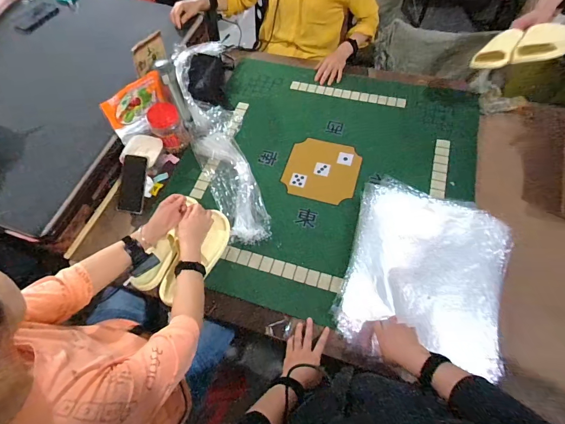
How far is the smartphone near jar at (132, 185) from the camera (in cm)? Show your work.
Opposite edges: (136, 155), (129, 212)
Actual size ≈ 16.5 cm
Size in pixels = √((136 − 129)² + (212 − 155)²) = 57 px
Focal length ≈ 320 px
Depth = focal length × actual size / size in pixels = 320 × 16.5 / 57 = 92.6 cm
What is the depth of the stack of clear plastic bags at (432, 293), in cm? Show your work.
Opposite edges: (331, 307), (500, 351)
Actual size ≈ 40.4 cm
Size in pixels = √((500 − 331)² + (351 − 307)²) = 175 px
Depth = focal length × actual size / size in pixels = 320 × 40.4 / 175 = 73.9 cm
